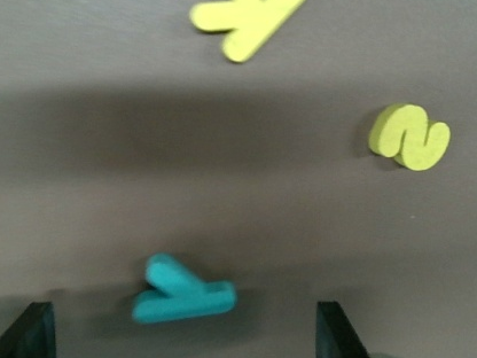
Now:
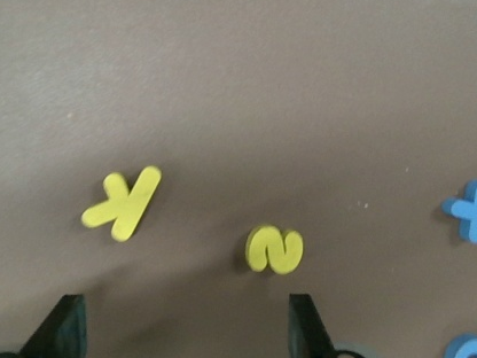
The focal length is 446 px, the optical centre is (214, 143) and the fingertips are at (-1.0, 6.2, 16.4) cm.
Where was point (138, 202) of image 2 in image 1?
[270, 16]
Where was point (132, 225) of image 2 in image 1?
[255, 44]
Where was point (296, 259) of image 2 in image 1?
[434, 158]
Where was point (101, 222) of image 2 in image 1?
[216, 27]
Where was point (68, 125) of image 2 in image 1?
out of view
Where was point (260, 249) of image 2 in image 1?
[397, 131]
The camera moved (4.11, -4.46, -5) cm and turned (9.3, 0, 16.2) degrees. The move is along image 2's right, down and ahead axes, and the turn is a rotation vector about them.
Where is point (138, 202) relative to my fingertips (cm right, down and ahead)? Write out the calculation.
Match in image 1: (270, 16)
Lens distortion: small
Without the rotation = (270, 16) rotated by (-9.3, 0, -16.2) degrees = (242, 80)
Disparity in y = 80 - 202 = -122 px
Pixels from centre = 80 - 143 = -63 px
Depth = (focal length · move down - pixels from centre · move ahead) / disparity = (446 · (-4.46) - (-63) · (-5)) / (-122) = (-1989.16 - 315) / (-122) = -2304.16 / (-122) = 18.9 cm
Right of the camera = (x - centre x) · depth / focal length = (138 - 214) · 18.9 / 446 = -3.2 cm
Down from the camera = (y - centre y) · depth / focal length = (202 - 143) · 18.9 / 446 = 2.5 cm
From the fingertips = (right, down, depth) - fingertips = (-3.2, 2.5, 18.9) - (-1.0, 6.2, 16.4) = (-2.2, -3.7, 2.5) cm
Between the fingers? no
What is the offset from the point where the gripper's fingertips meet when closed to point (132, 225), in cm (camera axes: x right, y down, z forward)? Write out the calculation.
Match in image 1: (255, 44)
Lens distortion: small
Without the rotation = (255, 44) rotated by (-9.3, 0, -16.2) degrees = (235, 110)
Disparity in y = 110 - 225 = -115 px
Pixels from centre = 110 - 143 = -33 px
Depth = (focal length · move down - pixels from centre · move ahead) / disparity = (446 · (-4.46) - (-33) · (-5)) / (-115) = (-1989.16 - 165) / (-115) = -2154.16 / (-115) = 18.7 cm
Right of the camera = (x - centre x) · depth / focal length = (132 - 214) · 18.7 / 446 = -3.4 cm
Down from the camera = (y - centre y) · depth / focal length = (225 - 143) · 18.7 / 446 = 3.4 cm
From the fingertips = (right, down, depth) - fingertips = (-3.4, 3.4, 18.7) - (-1.0, 6.2, 16.4) = (-2.4, -2.8, 2.3) cm
Between the fingers? no
